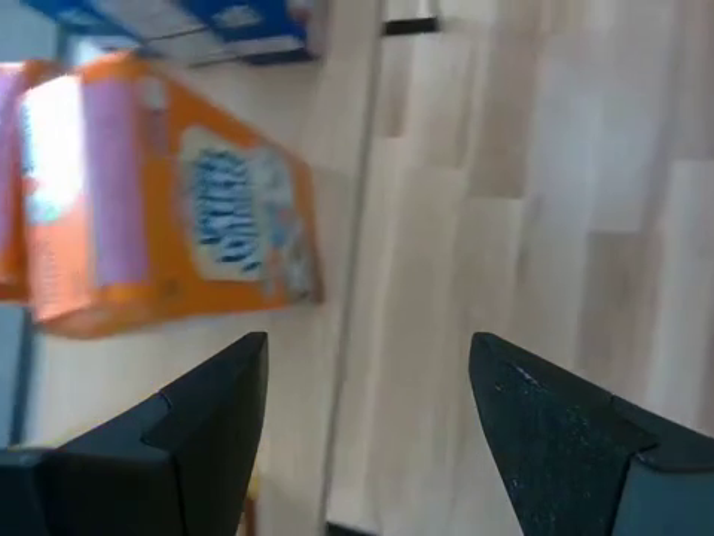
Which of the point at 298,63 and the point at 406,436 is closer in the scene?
the point at 298,63

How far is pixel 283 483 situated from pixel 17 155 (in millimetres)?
182

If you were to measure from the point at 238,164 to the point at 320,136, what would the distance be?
7.9cm

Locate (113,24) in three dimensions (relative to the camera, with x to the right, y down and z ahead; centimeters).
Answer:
(-11.8, -11.8, 22.6)

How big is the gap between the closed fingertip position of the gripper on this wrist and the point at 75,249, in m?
0.082

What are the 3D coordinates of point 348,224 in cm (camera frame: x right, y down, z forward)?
(-0.4, -2.1, 23.1)

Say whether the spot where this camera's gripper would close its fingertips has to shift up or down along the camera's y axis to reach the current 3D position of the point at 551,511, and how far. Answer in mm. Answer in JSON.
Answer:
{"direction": "down", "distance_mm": 18}

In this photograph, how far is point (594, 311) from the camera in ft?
1.083

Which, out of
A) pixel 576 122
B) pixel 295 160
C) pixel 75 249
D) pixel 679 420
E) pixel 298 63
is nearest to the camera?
pixel 75 249

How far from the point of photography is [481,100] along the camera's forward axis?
0.361 metres

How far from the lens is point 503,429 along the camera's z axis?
0.091 metres

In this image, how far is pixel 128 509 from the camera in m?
0.047

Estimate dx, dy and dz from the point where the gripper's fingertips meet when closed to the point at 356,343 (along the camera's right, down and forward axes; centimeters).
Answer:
(-0.5, 3.9, 27.2)

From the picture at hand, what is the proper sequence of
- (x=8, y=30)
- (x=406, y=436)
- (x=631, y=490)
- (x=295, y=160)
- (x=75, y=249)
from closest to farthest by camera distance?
(x=631, y=490)
(x=75, y=249)
(x=295, y=160)
(x=406, y=436)
(x=8, y=30)

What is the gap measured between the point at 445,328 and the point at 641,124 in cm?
18.9

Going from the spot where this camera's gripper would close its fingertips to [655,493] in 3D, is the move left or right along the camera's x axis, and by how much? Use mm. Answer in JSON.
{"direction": "right", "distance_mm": 29}

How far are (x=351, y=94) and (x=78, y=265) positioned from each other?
0.157 m

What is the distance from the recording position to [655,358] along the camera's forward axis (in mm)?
318

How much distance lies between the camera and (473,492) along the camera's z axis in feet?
1.140

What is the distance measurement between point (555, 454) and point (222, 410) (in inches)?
2.02

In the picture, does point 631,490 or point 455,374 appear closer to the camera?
point 631,490

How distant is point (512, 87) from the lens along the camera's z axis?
1.163 ft

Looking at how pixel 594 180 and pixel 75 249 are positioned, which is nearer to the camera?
pixel 75 249

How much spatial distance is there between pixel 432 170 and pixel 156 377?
24.1 cm

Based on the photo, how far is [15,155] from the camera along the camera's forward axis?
0.459 ft

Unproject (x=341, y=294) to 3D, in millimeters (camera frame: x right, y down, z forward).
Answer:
(-8, 12, 230)

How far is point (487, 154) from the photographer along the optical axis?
358 mm
